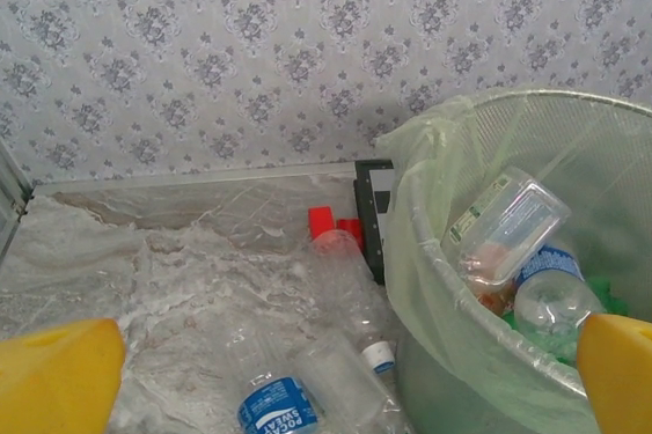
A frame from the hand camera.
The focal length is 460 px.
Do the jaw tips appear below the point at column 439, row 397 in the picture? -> No.
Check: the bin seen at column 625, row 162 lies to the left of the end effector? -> No.
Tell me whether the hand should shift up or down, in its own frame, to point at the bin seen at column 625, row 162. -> Down.
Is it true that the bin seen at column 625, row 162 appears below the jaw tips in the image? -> No.
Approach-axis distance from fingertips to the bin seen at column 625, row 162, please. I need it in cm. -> 28.3 cm.
